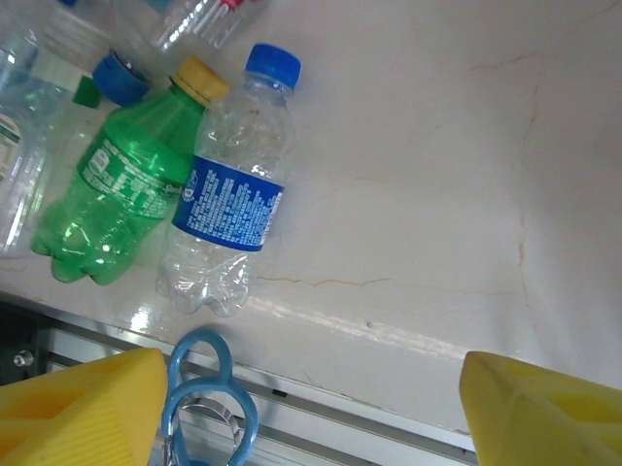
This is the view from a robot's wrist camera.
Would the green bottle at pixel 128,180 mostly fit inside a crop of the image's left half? Yes
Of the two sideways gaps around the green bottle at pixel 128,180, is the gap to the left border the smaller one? Yes
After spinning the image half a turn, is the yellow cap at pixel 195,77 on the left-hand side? No
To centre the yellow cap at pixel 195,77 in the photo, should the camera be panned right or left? Left
